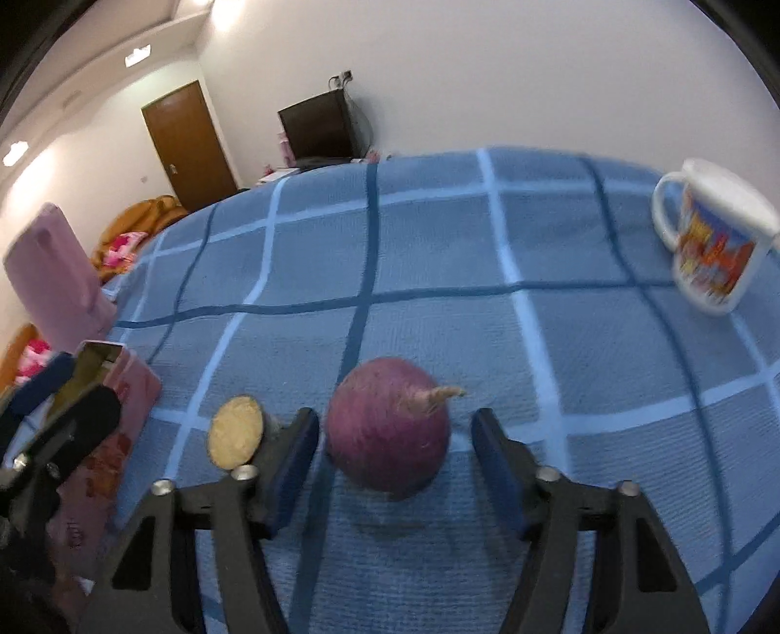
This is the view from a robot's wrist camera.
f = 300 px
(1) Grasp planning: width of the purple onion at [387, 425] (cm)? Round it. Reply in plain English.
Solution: Looks like 4 cm.
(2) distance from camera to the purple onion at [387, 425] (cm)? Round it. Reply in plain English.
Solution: Depth: 9 cm.
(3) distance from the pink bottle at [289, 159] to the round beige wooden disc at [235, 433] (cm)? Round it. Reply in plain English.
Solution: roughly 246 cm
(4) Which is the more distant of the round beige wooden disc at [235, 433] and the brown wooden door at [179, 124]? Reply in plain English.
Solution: The brown wooden door sits farther back.
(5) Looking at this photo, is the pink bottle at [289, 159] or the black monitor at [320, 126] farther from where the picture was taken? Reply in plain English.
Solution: Farther: the pink bottle
